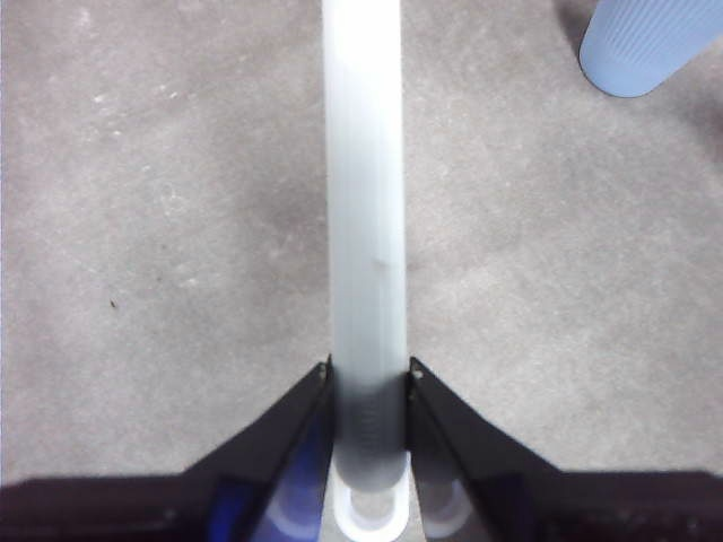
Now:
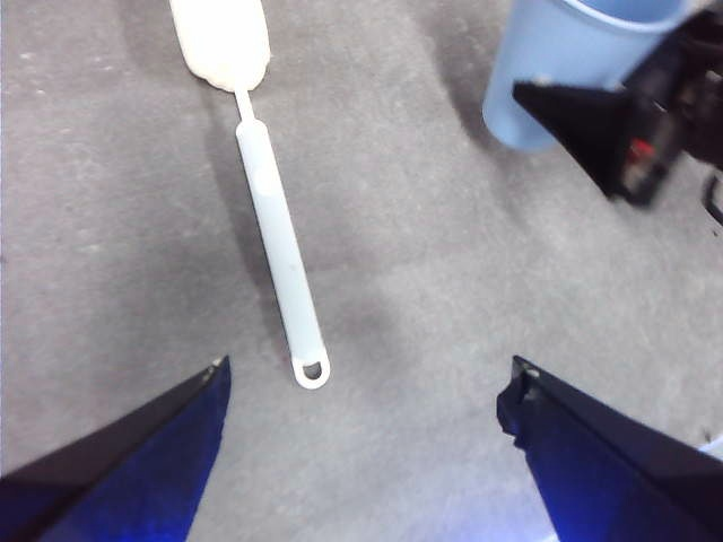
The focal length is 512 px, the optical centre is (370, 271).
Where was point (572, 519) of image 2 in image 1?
on the gripper
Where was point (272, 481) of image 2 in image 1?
on the gripper
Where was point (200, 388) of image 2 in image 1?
on the gripper
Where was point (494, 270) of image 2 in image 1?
[602, 242]
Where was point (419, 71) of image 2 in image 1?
[491, 24]
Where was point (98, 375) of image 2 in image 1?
[216, 404]
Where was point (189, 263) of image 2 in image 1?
[280, 283]
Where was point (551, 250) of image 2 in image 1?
[669, 207]
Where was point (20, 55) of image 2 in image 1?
[94, 99]
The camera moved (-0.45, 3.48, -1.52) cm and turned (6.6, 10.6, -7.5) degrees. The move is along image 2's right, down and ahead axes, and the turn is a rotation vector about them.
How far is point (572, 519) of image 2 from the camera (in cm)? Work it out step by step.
Match in image 1: it moves with the camera, so can't triangulate
Estimated depth ≈ 5.2 cm
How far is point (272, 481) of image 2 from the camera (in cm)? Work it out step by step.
Match in image 1: it moves with the camera, so can't triangulate
Estimated depth ≈ 6.6 cm
